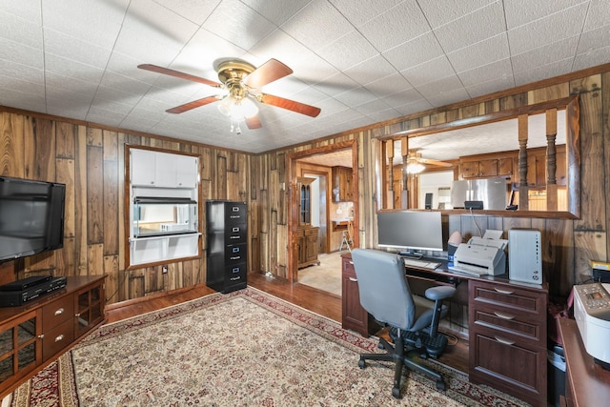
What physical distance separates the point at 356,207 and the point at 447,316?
5.32 ft

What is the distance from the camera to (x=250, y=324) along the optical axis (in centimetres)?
290

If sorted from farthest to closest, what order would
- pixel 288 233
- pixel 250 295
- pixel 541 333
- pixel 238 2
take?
pixel 288 233, pixel 250 295, pixel 541 333, pixel 238 2

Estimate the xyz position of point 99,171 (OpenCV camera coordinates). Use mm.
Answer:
(-2698, -426, 3307)

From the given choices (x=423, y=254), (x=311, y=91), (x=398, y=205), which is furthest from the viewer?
(x=398, y=205)

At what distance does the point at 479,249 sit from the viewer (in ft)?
7.04

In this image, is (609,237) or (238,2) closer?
(238,2)

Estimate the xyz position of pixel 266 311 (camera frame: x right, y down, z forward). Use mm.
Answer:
(-500, 1394, 3258)

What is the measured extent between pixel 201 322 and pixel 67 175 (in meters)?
2.41

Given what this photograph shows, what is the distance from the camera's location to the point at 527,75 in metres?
2.06

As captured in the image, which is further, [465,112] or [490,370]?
[465,112]

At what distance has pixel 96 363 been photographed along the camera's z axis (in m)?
2.19

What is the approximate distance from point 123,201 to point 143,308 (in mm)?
1476

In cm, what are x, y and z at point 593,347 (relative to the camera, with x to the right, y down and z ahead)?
(117, 59, 102)

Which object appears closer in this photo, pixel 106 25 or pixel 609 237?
pixel 106 25

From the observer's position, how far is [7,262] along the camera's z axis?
2.53 metres

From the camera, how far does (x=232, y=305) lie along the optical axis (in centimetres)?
344

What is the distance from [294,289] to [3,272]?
10.9 ft

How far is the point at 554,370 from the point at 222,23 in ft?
10.1

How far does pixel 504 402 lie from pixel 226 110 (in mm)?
2962

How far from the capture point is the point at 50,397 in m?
1.81

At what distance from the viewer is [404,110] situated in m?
2.81

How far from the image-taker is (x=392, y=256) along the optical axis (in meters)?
1.78
